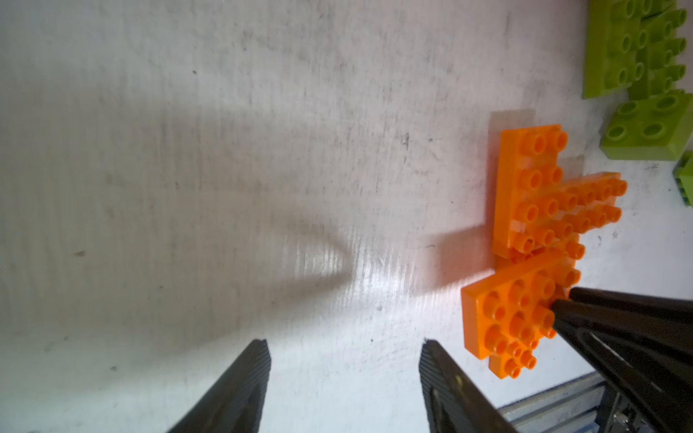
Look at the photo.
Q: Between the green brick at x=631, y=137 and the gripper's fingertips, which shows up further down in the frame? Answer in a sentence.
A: The gripper's fingertips are further down in the frame.
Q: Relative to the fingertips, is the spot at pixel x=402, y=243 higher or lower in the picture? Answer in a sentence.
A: In the picture, the spot at pixel x=402, y=243 appears higher than the fingertips.
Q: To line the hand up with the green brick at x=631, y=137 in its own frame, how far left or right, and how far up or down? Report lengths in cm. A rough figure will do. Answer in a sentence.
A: The in-plane displacement from the gripper axis to the green brick at x=631, y=137 amounts to 18 centimetres right and 6 centimetres up.
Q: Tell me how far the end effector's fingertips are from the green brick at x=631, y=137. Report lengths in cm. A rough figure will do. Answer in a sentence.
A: The gap between the jaw tips and the green brick at x=631, y=137 is about 22 centimetres.
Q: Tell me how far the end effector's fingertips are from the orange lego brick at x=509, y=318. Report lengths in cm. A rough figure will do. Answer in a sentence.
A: The gap between the jaw tips and the orange lego brick at x=509, y=318 is about 9 centimetres.
